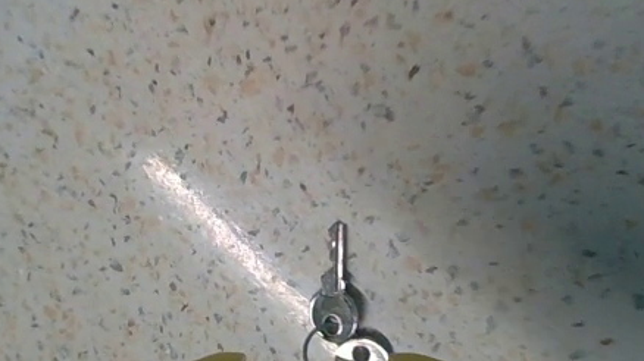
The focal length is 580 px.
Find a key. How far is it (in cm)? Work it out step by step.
Location: (333, 308)
Edges: (334, 223), (334, 342)
Apparent size = 342 - 223 = 119 px
Real size ≈ 3.1 cm
Depth = focal length · real size / apparent size = 580 · 3.1 / 119 = 15.1 cm
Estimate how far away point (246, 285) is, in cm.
15.9
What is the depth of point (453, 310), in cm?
13.9
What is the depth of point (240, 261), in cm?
15.9
